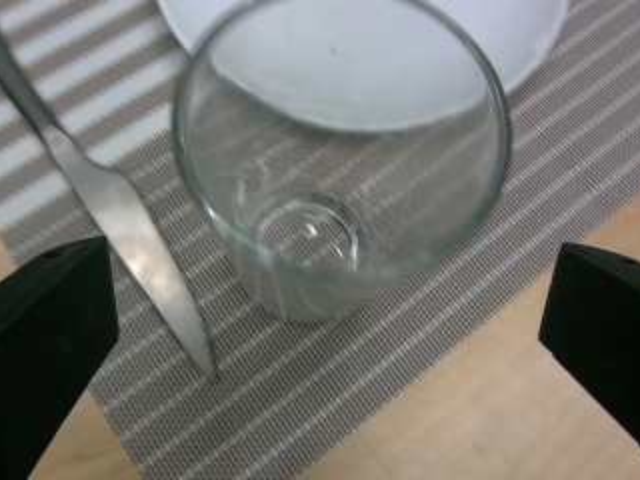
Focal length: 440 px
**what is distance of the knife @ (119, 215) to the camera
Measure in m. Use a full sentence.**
Along the camera's viewing axis, the knife @ (119, 215) is 0.177 metres out.

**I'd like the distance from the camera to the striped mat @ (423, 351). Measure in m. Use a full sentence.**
From the lens, the striped mat @ (423, 351) is about 0.178 metres away.

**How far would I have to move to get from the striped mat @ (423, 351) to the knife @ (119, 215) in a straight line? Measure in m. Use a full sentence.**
The vector from the striped mat @ (423, 351) to the knife @ (119, 215) has a length of 0.137 metres.

